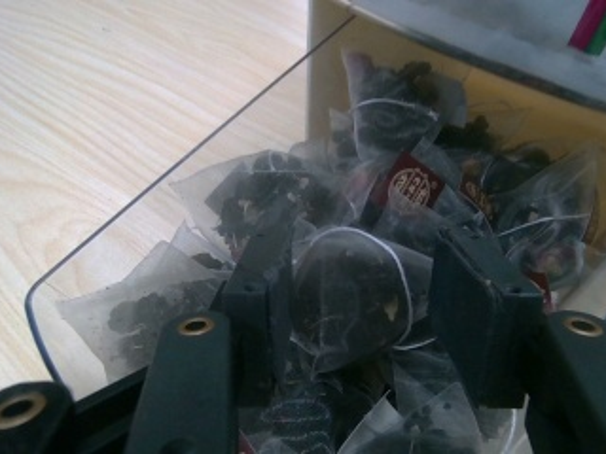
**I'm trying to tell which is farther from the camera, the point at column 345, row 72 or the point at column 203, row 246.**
The point at column 345, row 72 is deeper.

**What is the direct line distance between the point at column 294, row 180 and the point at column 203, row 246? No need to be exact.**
About 4cm.

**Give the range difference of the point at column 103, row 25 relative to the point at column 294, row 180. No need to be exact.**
Something like 20cm.

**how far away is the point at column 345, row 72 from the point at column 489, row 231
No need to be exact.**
I get 8cm.

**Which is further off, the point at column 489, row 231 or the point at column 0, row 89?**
The point at column 0, row 89, it's more distant.

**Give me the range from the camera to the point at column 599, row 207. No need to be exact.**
Maybe 13cm.

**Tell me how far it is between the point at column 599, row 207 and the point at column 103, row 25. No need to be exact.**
37cm

